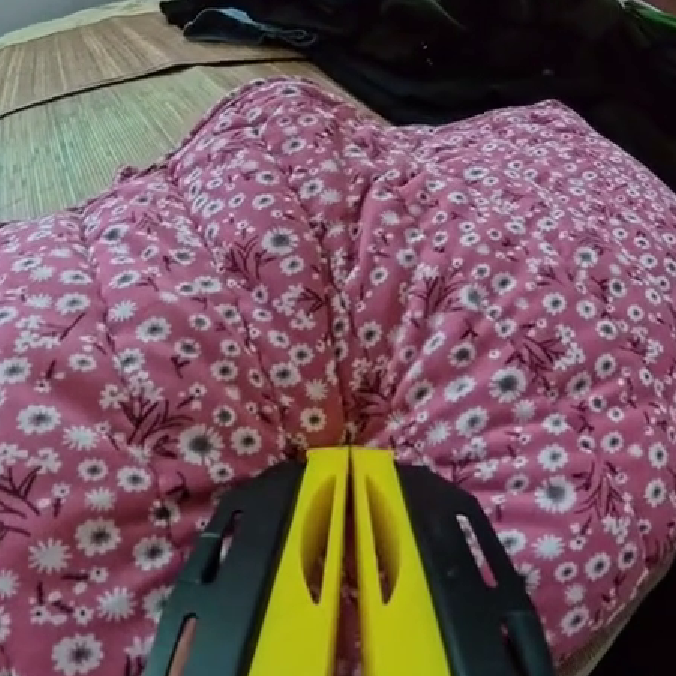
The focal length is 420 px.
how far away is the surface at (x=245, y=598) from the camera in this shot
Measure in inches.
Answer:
Approximately 3 in
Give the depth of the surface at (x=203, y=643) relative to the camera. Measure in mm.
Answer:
Approximately 57 mm
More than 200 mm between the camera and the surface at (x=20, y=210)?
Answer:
Yes
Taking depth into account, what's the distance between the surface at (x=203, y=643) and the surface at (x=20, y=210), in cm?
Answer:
Approximately 41 cm
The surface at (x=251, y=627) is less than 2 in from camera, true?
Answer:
No
